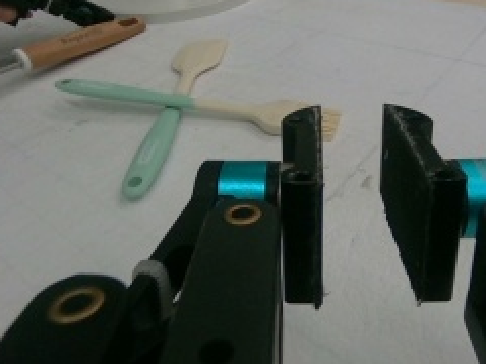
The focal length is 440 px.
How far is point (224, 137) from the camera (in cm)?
27.5
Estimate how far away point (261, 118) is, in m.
0.28
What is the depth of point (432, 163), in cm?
7.8
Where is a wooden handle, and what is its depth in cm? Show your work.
Position in the image: (53, 51)
Edge pixels: (21, 61), (144, 23)
Size in the image = sqrt((144 - 21)^2 + (61 - 23)^2) = 129 px
Actual size: about 11.4 cm
Distance = focal length * actual size / size in the image = 440 * 11.4 / 129 = 38.9 cm
